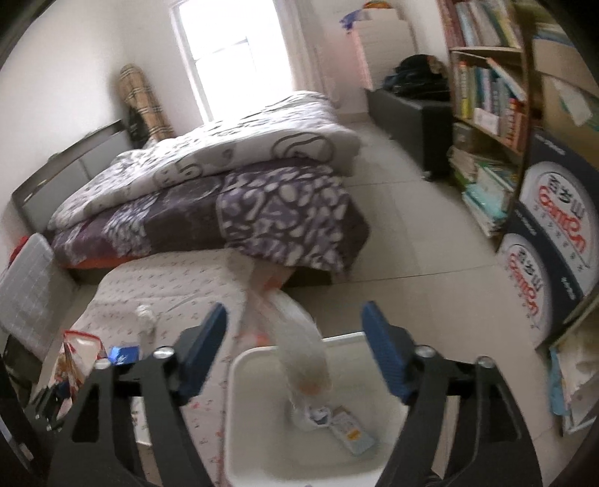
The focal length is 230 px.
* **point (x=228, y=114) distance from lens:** 2249 millimeters
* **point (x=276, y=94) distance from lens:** 2045 millimeters
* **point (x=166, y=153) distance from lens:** 1199 millimeters
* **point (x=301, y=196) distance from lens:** 458 millimeters
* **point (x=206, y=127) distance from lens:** 1467 millimeters
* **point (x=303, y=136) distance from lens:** 504 millimeters
